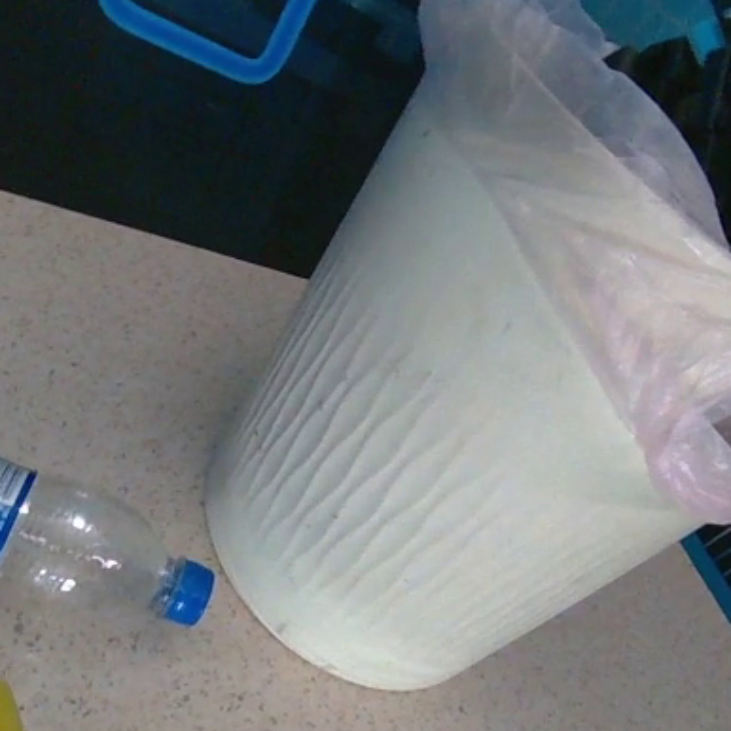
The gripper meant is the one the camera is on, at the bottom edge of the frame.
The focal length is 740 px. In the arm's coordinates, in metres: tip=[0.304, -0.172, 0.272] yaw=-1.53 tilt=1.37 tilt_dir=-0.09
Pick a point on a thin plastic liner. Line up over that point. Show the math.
Thin plastic liner: at (658, 322)
Spot straight below the gripper: below the picture
Offset right in the picture ~ 0.093 m
Offset up in the picture ~ 0.158 m
Picture right, in the arm's axes = (cos(yaw), sin(yaw)) = (cos(-1.53), sin(-1.53)) = (0.041, -0.999)
Picture up, in the arm's axes = (-sin(yaw), cos(yaw)) = (0.999, 0.041)
Move = offset right * picture right + offset up * picture up = 0.093 * (0.041, -0.999) + 0.158 * (0.999, 0.041) = (0.162, -0.086) m
Goal = tip + move = (0.304, -0.172) + (0.162, -0.086) = (0.466, -0.258) m
Length of the move = sqrt(0.162**2 + (-0.086)**2) = 0.183 m
Lined up already (within 0.02 m)? 0.183 >= 0.02, so no
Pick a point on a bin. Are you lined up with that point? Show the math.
Bin: at (427, 489)
Spot straight below the gripper: below the picture
Offset right in the picture ~ 0.085 m
Offset up in the picture ~ 0.179 m
Picture right, in the arm's axes = (cos(yaw), sin(yaw)) = (cos(-1.53), sin(-1.53)) = (0.041, -0.999)
Picture up, in the arm's axes = (-sin(yaw), cos(yaw)) = (0.999, 0.041)
Move = offset right * picture right + offset up * picture up = 0.085 * (0.041, -0.999) + 0.179 * (0.999, 0.041) = (0.182, -0.078) m
Goal = tip + move = (0.304, -0.172) + (0.182, -0.078) = (0.486, -0.250) m
Length of the move = sqrt(0.182**2 + (-0.078)**2) = 0.198 m
Lined up (within 0.02 m)? 0.198 >= 0.02, so no
